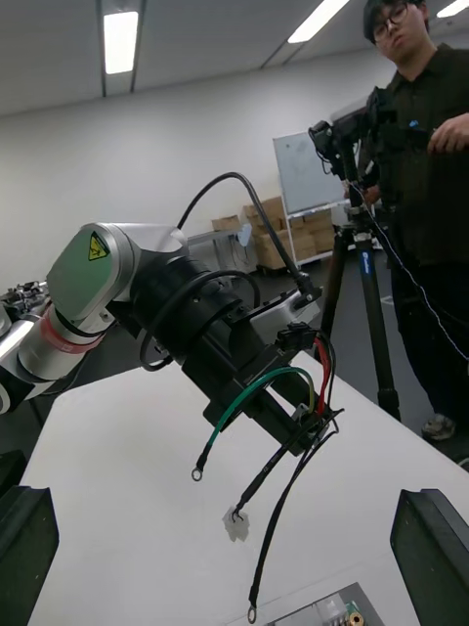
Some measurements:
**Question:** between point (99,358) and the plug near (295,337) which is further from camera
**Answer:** Point (99,358)

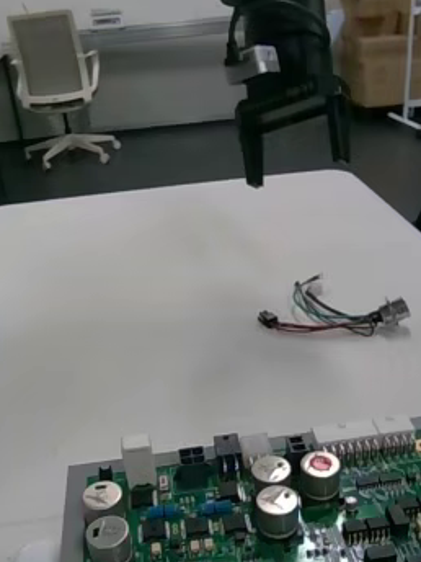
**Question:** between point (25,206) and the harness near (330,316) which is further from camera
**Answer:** Point (25,206)

